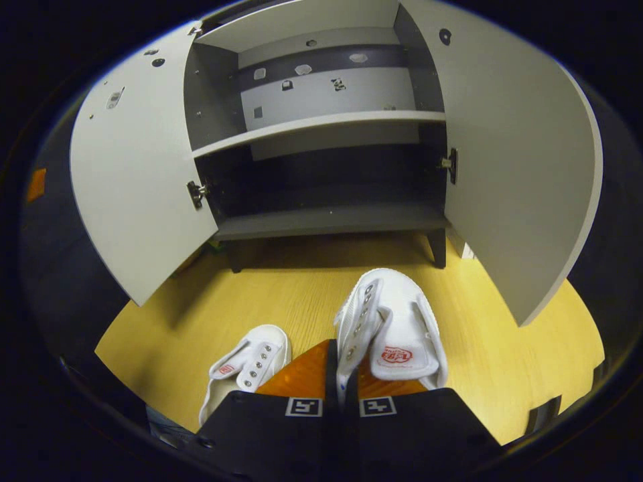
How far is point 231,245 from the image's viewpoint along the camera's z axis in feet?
1.51

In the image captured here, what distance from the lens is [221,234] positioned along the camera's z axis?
1.343 feet

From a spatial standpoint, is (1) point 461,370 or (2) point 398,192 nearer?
(1) point 461,370

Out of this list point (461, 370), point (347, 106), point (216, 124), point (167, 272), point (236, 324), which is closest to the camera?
point (461, 370)

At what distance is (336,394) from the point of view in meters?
0.07

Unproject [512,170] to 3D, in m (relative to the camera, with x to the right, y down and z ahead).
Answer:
(0.167, -0.074, 0.123)

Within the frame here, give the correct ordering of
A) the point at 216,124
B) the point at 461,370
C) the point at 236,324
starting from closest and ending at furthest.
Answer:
the point at 461,370, the point at 236,324, the point at 216,124

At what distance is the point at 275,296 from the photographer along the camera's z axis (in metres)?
0.40

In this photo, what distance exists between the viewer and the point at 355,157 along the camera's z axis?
55.3cm

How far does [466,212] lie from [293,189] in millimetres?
462

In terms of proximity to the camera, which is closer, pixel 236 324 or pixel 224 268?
pixel 236 324

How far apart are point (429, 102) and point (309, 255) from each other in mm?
487

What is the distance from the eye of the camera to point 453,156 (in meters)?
0.24

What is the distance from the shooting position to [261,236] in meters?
0.39

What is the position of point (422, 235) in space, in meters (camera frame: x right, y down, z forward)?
(0.254, -0.017, 0.495)

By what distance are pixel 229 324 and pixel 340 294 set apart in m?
0.22

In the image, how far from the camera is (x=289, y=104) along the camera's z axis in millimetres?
495

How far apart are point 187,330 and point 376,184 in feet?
1.94

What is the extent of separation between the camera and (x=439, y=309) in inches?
11.75

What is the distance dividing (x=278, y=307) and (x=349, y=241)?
0.840ft

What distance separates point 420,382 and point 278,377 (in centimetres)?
7.3

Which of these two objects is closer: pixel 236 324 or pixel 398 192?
pixel 236 324

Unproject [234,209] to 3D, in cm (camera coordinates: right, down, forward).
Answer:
(-21.9, -8.9, 50.5)
